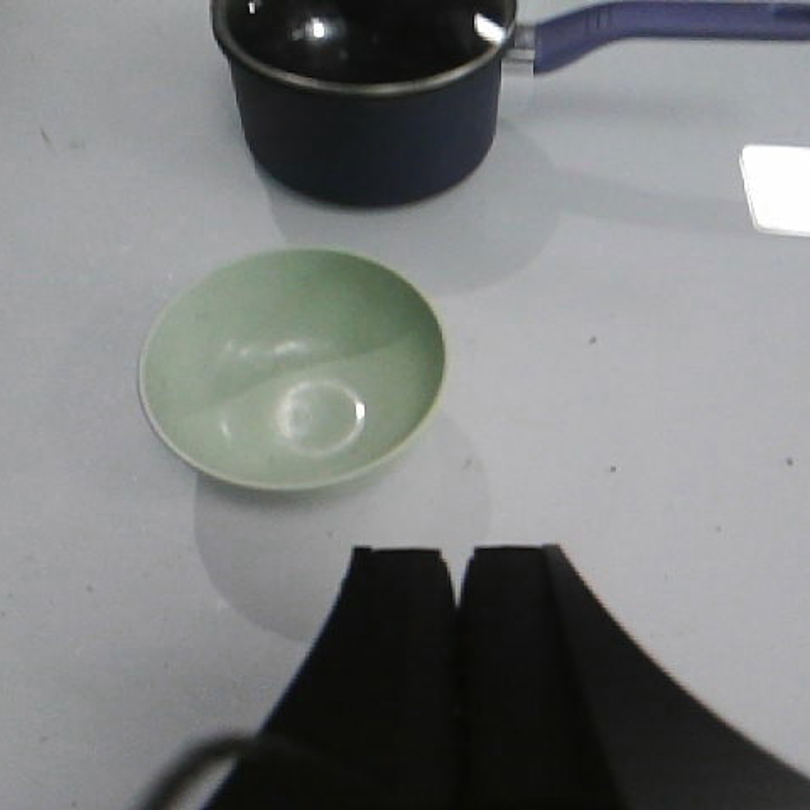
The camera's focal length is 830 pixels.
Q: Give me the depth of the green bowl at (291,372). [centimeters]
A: 43.6
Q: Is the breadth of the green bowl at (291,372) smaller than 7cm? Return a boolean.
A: false
